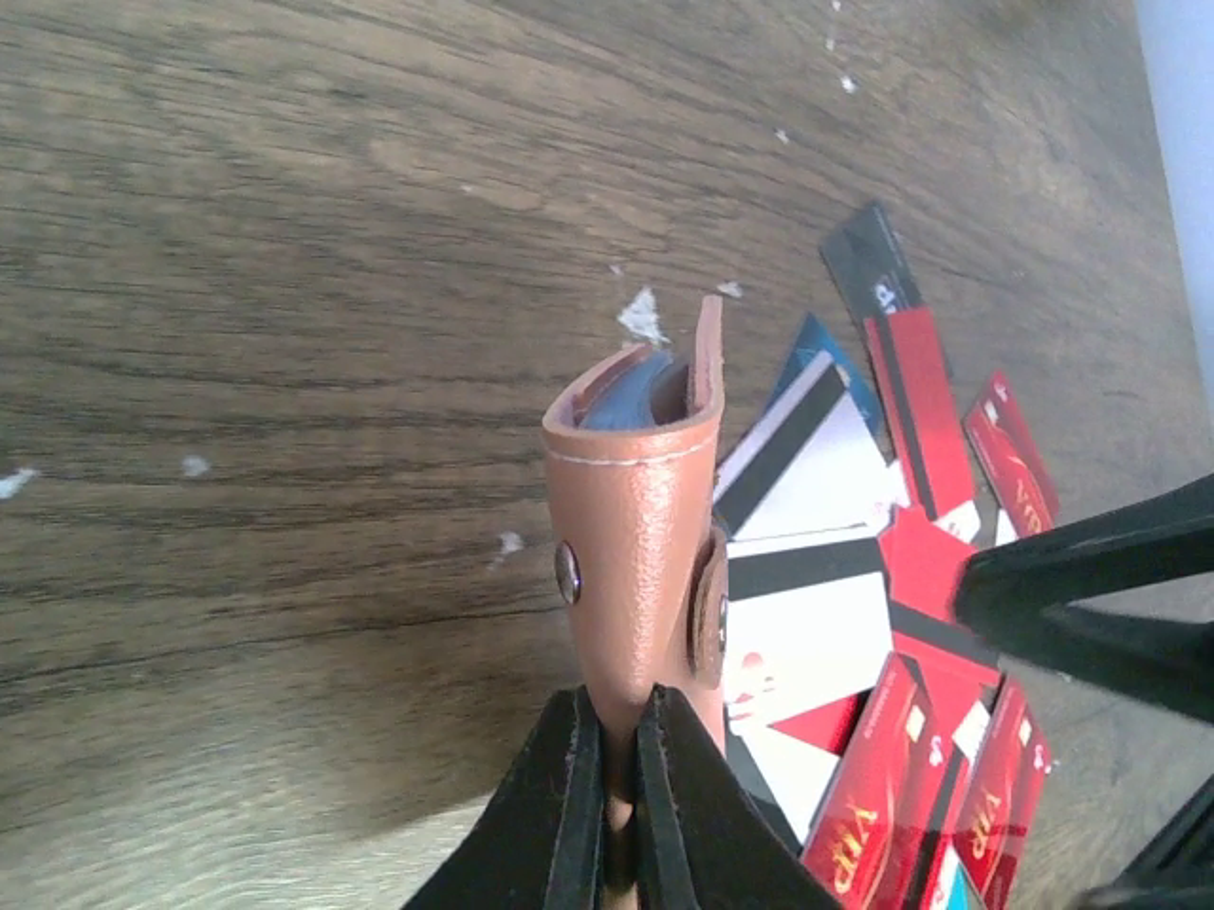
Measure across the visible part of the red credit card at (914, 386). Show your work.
True span ≈ 8.5 cm
Edge pixels: (896, 314), (946, 512)
Span in pixels = √((946 − 896)² + (512 − 314)²) = 204 px
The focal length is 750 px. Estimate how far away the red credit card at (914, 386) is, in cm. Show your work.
Distance = focal length × true span ÷ span in pixels = 750 × 8.5 ÷ 204 = 31.2 cm
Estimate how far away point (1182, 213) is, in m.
0.658
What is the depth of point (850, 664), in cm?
24.9
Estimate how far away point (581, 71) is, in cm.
21.2
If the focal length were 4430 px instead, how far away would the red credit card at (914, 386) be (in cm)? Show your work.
Distance = focal length × true span ÷ span in pixels = 4430 × 8.5 ÷ 204 = 184.6 cm
